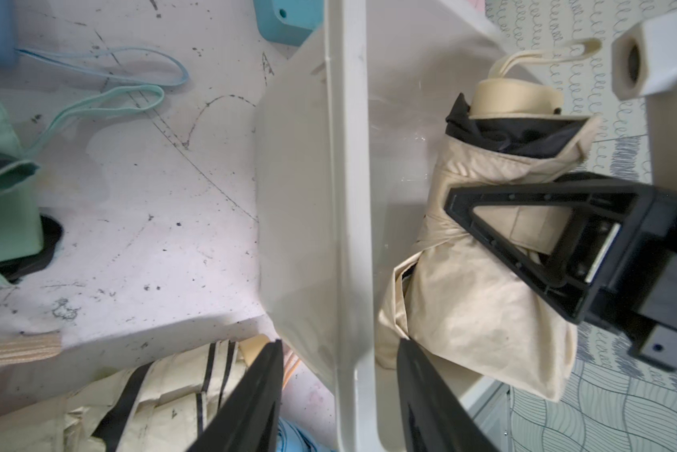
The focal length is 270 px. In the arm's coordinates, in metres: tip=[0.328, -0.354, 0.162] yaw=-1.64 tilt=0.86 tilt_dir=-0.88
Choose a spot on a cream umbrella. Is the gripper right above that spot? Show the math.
Cream umbrella: at (474, 312)
Where the gripper would land: (340, 357)
Error right in the image: about 0.107 m
Error up in the image: about -0.006 m (measured parallel to the ground, though from here the point appears above the landing spot)
Image right, in the arm's axes = (cos(yaw), sin(yaw)) = (cos(-1.64), sin(-1.64)) = (-0.069, -0.998)
Image up, in the arm's axes = (-sin(yaw), cos(yaw)) = (0.998, -0.069)
Move = error right * image right + error up * image up = 0.107 * (-0.069, -0.998) + (-0.006) * (0.998, -0.069) = (-0.013, -0.106) m
Goal = tip + move = (0.328, -0.354) + (-0.013, -0.106) = (0.315, -0.460) m
Distance to move = sqrt((-0.013)^2 + (-0.106)^2) = 0.107 m
Lined up (within 0.02 m)? 0.107 >= 0.02, so no
